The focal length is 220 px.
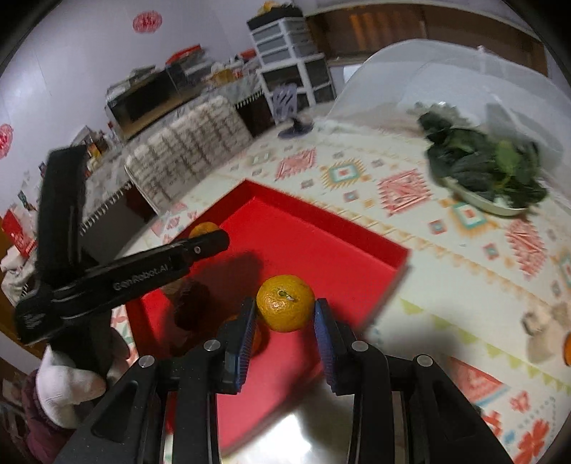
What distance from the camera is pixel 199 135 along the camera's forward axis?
589mm

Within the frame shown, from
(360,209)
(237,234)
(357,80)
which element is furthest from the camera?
(357,80)

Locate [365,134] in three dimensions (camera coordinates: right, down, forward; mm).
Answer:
(152, -189, 372)

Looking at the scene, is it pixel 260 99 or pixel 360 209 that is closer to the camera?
pixel 360 209

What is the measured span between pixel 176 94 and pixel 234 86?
39.0 centimetres

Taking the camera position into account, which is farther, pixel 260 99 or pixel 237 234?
pixel 260 99

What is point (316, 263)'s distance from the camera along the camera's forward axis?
210 millimetres

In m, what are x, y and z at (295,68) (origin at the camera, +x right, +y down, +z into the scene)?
(0.062, -1.010, 1.080)

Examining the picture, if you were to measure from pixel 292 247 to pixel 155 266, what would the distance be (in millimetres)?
153

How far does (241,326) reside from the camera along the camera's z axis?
0.291 ft

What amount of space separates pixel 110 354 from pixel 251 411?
0.373ft

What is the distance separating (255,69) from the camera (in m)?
1.248

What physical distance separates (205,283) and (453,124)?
380 millimetres

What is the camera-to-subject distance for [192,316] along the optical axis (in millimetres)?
188

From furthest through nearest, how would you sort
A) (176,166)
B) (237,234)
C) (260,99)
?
(260,99)
(176,166)
(237,234)

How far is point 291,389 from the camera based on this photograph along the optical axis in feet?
0.443

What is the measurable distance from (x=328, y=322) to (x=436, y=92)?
476 millimetres

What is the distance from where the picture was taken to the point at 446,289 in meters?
0.150

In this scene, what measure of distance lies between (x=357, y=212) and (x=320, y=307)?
16.3cm

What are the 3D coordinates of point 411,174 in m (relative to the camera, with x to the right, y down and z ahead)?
(0.175, -0.083, 0.263)

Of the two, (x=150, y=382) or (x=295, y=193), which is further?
(x=295, y=193)

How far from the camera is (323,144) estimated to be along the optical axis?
0.384 meters

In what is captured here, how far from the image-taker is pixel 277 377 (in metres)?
0.144
